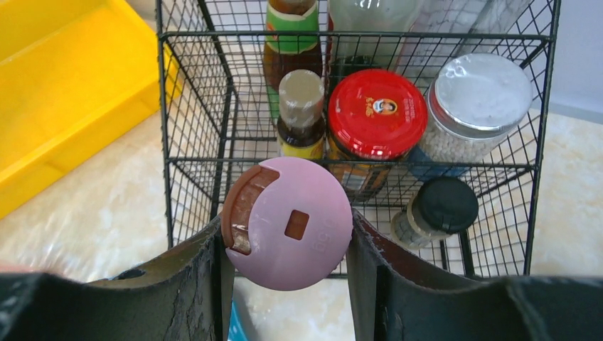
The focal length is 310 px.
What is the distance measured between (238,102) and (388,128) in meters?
0.25

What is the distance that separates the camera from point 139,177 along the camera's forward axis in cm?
37.3

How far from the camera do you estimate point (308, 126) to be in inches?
8.25

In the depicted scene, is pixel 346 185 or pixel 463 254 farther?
pixel 463 254

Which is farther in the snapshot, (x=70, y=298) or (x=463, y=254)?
(x=463, y=254)

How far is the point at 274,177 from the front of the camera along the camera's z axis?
0.359ft

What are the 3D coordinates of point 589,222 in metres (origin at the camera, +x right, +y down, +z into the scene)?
(0.324, 0.057, 0.343)

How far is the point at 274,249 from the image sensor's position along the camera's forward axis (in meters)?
0.10

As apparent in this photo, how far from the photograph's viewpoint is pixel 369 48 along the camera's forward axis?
0.21m

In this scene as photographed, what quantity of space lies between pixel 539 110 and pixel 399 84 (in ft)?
1.00

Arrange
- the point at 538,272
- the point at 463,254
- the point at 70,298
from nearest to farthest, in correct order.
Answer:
the point at 70,298, the point at 463,254, the point at 538,272

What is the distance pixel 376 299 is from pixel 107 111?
0.35 meters

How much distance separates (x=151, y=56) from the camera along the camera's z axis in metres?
0.43

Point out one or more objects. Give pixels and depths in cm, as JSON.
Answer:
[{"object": "pink-capped jar", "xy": [295, 227], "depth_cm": 10.5}]

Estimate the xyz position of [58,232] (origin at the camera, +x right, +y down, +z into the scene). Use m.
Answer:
(-0.281, 0.070, 0.352)

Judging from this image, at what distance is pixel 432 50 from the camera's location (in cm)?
20.4

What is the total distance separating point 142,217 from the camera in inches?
14.00

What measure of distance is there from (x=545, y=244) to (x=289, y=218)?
0.36 metres
